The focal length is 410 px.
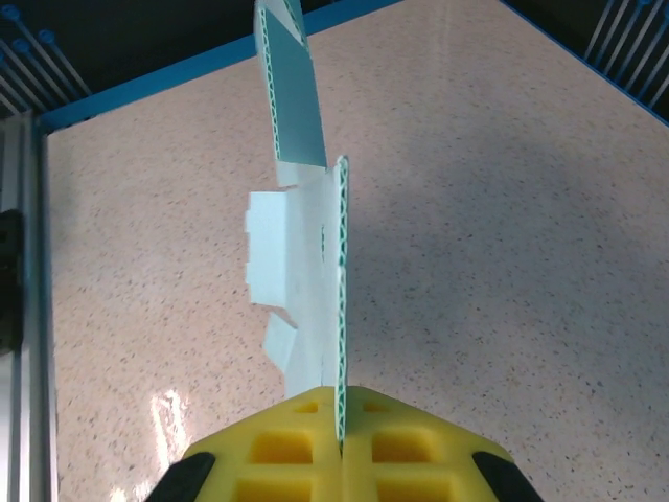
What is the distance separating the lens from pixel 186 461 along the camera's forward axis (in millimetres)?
62

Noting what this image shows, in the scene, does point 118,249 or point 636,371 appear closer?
point 636,371

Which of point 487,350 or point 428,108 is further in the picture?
point 428,108

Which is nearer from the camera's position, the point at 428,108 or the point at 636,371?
the point at 636,371

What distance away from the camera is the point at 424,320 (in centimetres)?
37.7

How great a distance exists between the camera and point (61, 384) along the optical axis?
391 mm

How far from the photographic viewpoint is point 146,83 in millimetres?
647

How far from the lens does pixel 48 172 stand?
0.55 m

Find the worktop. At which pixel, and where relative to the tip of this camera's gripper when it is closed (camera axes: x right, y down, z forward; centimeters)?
(502, 209), offset (17.2, -8.2, 33.4)

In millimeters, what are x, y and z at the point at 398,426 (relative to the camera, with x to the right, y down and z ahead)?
(11, 30, 71)

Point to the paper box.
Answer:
(315,263)

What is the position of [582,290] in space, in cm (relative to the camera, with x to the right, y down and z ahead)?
(22.6, 3.2, 37.1)

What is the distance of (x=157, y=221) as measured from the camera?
18.97 inches

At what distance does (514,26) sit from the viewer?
1.905 ft

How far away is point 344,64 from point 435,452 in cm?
60.7

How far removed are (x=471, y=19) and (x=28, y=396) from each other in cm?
72.9

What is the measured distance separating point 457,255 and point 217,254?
252mm

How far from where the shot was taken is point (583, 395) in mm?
327

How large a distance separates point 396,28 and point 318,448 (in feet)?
2.21
